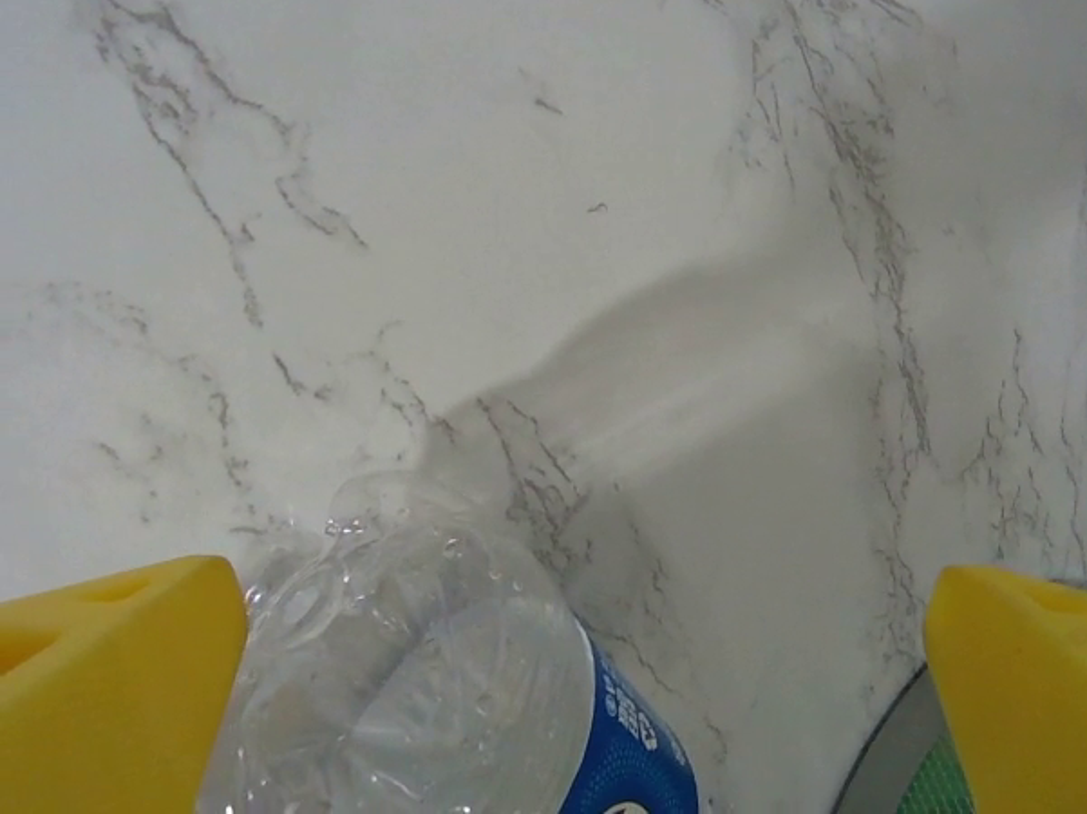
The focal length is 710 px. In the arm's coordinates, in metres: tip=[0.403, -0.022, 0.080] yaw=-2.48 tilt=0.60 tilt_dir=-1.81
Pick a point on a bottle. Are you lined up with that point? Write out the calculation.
Bottle: pixel (424, 677)
Where the gripper would land if lowered straight down: (438, 469)
Error right in the image ≈ -0.008 m
Error up in the image ≈ -0.041 m
Image right, in the arm's axes = (cos(yaw), sin(yaw)) = (cos(-2.48), sin(-2.48)) = (-0.789, -0.614)
Image up, in the arm's axes = (-sin(yaw), cos(yaw)) = (0.614, -0.789)
Move = error right · image right + error up · image up = -0.008 · (-0.789, -0.614) + (-0.041) · (0.614, -0.789) = (-0.019, 0.037) m
Target = tip + move = (0.403, -0.022) + (-0.019, 0.037) = (0.384, 0.015) m
Distance to move = √((-0.019)² + 0.037²) = 0.042 m
Lined up (within 0.02 m)? 0.042 ≥ 0.02, so no
